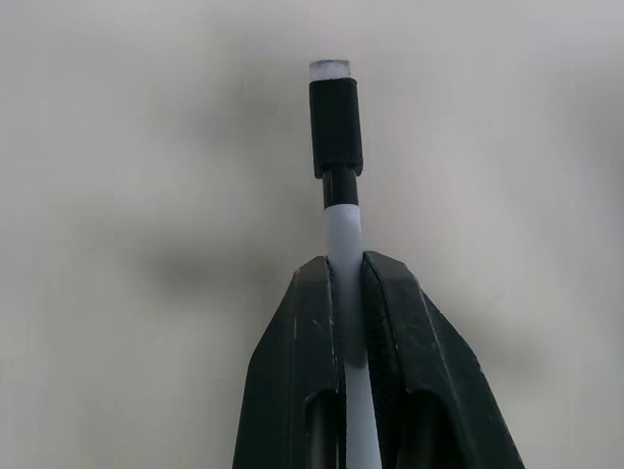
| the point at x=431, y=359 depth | 61 millimetres |
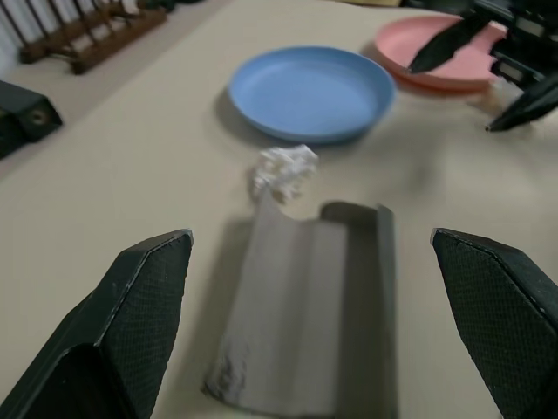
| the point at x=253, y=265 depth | 225 millimetres |
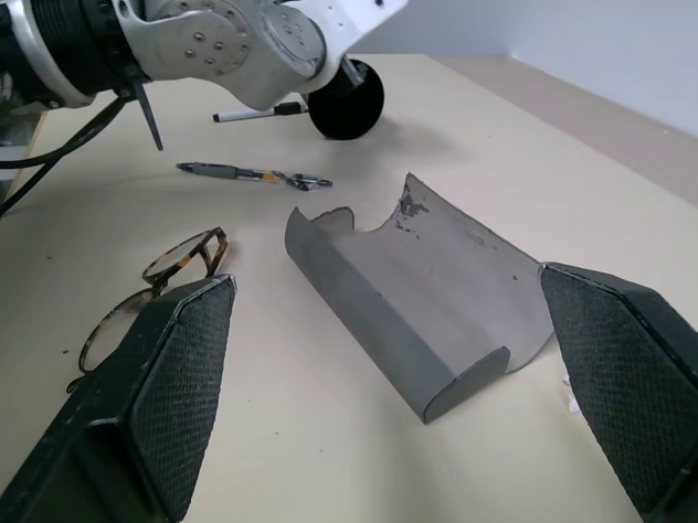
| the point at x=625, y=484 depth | 72 millimetres |
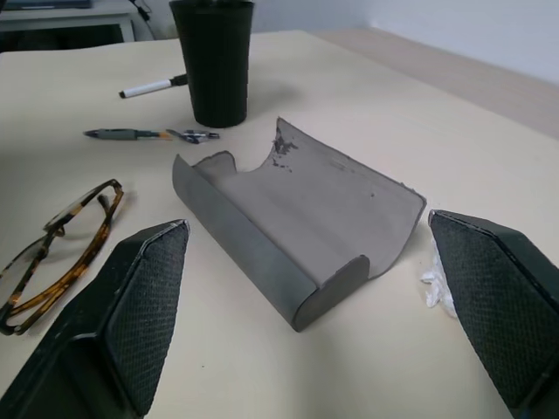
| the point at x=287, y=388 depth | 158 millimetres |
